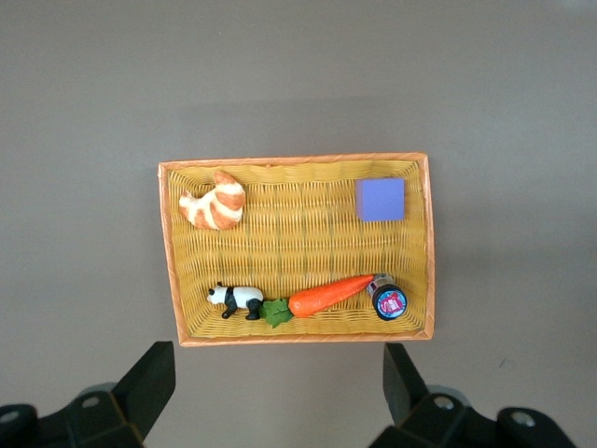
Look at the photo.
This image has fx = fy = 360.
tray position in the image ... (298,161)
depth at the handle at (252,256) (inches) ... not in this picture
